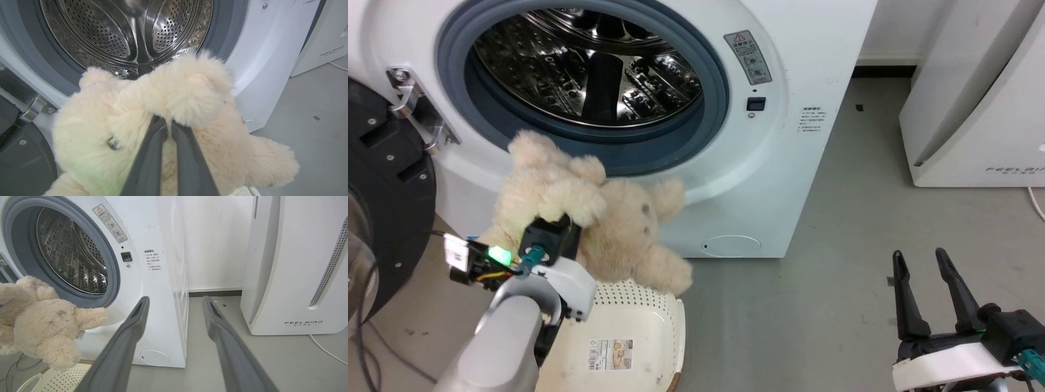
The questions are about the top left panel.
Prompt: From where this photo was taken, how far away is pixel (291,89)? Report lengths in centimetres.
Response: Its depth is about 60.7 centimetres.

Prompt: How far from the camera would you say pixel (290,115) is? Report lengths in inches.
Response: The camera is 20.8 inches from pixel (290,115).

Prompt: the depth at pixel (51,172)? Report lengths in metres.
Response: Depth: 0.225 metres.

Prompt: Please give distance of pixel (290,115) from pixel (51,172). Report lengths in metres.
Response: 0.764 metres

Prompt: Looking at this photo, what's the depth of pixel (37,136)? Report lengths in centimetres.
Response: Depth: 20.5 centimetres.

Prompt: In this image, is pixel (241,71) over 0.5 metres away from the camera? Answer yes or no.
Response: no

